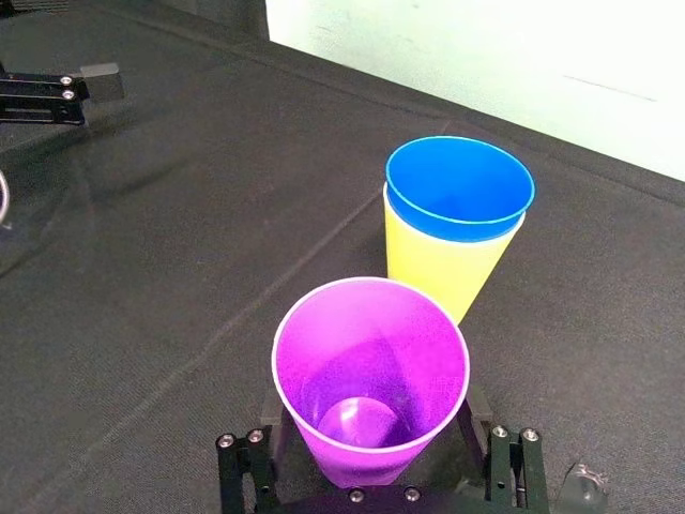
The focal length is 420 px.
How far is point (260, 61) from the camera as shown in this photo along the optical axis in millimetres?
483

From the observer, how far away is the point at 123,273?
0.868ft

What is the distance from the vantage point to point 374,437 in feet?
0.645

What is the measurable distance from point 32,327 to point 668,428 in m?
0.339

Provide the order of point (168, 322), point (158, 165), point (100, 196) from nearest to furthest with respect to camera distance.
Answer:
point (168, 322), point (100, 196), point (158, 165)

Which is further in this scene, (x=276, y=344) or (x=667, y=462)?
(x=667, y=462)

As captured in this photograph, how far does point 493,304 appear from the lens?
0.253 metres

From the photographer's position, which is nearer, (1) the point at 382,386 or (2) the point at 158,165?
(1) the point at 382,386

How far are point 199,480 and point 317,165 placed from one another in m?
0.242

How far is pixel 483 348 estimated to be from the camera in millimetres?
232

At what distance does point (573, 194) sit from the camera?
1.065ft

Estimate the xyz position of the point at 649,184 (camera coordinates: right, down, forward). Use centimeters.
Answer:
(24.2, -6.3, 33.4)

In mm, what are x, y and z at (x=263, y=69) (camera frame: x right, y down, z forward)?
(-92, -217, 468)

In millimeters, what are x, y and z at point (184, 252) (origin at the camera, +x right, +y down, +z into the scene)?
(-107, -8, 278)

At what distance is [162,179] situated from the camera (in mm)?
330

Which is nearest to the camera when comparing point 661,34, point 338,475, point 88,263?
point 338,475

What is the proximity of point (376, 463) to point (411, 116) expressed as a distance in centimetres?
33.8

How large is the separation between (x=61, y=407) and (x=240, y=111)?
0.297m

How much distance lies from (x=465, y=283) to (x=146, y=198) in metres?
0.244

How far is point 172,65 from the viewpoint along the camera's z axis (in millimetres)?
473

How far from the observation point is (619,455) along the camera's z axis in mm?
194

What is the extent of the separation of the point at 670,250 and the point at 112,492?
0.356 metres
